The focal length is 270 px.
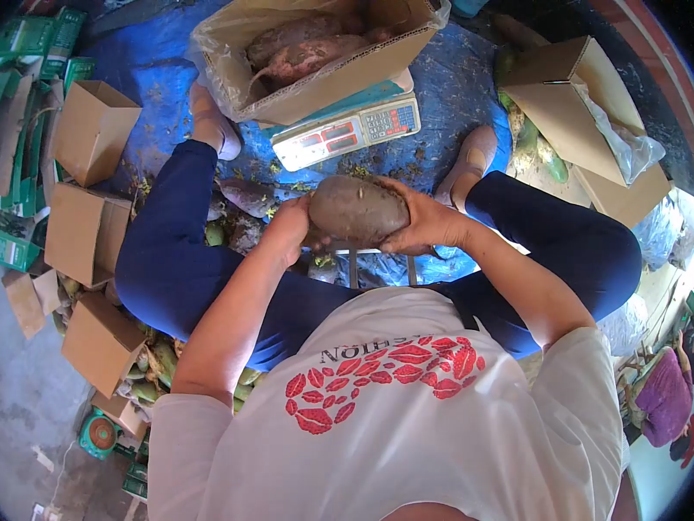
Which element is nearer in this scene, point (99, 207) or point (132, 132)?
point (99, 207)

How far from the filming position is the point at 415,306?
1.026ft

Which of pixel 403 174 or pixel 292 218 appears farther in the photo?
pixel 403 174

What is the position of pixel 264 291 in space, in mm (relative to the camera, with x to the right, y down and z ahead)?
(-99, 38, 313)

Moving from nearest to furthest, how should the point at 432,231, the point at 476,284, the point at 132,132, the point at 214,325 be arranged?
the point at 214,325 < the point at 432,231 < the point at 476,284 < the point at 132,132

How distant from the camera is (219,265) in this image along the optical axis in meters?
0.31

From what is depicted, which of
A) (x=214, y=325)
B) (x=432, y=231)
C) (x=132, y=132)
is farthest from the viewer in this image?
(x=132, y=132)

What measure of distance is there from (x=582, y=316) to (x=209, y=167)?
648 mm

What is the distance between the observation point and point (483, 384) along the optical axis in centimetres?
17.9

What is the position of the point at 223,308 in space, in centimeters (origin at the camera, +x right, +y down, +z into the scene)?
(-14.1, 5.4, 28.0)

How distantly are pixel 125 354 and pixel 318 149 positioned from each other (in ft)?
2.59

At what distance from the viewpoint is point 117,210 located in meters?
0.57

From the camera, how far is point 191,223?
0.35 metres

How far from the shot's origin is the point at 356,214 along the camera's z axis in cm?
30.9

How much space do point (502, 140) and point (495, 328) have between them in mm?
476

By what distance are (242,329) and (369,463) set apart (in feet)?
0.68

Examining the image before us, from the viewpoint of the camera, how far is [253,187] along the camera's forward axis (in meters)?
0.59

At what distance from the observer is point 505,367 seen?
0.20 m

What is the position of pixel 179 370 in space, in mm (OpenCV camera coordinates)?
(-195, 129, 250)

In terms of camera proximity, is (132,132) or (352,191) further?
(132,132)

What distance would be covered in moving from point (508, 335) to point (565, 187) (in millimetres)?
580

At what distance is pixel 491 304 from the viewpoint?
36.4 cm

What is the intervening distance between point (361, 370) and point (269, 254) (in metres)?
0.17
